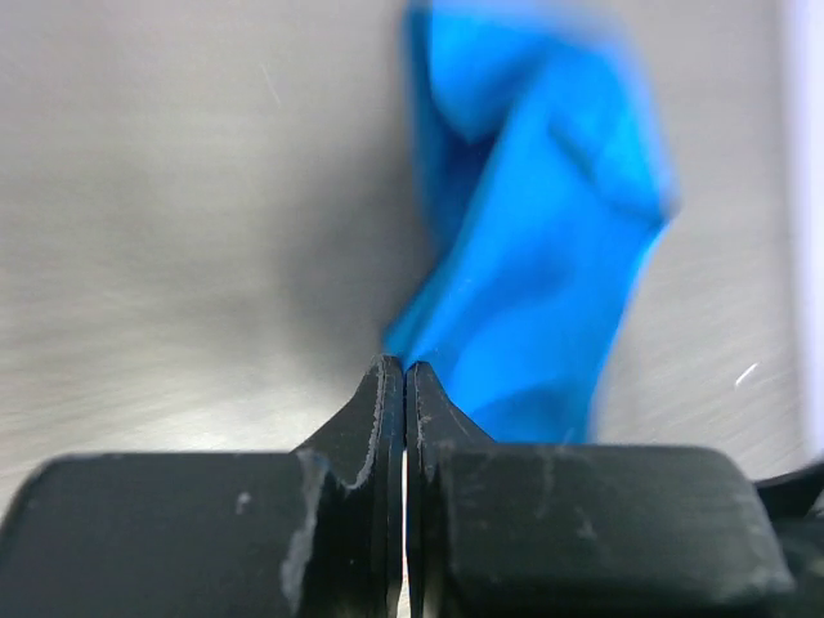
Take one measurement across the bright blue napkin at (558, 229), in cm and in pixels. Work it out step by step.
Real span ≈ 14.2 cm
Edge pixels: (427, 221), (657, 236)
Span in the image = √((657 − 427)² + (236 − 221)²) = 230 px
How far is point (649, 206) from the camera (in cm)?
30.2
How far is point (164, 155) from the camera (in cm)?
24.5
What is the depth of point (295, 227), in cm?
27.8
